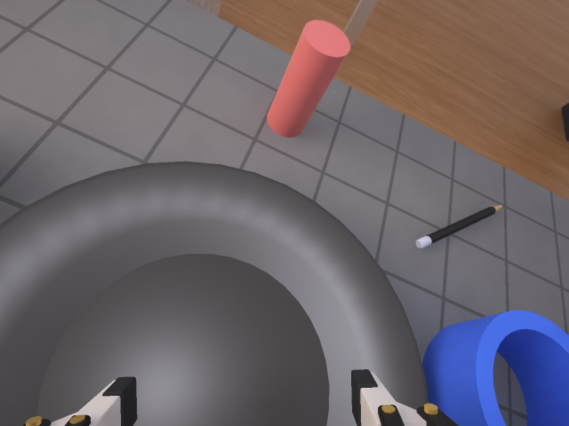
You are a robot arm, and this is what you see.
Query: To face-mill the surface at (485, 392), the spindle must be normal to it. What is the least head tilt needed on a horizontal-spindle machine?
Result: 90 deg.
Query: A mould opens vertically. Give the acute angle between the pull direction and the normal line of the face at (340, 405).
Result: 17 deg.
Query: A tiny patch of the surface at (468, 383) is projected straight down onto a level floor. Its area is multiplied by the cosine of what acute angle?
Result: 90 deg.
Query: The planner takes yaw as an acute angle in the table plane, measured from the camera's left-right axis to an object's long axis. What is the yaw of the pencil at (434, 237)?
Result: 27 deg.
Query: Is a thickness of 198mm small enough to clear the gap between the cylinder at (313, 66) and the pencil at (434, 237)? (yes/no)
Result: No.
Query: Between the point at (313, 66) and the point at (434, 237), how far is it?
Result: 163mm.
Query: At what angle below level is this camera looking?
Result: 58 deg.
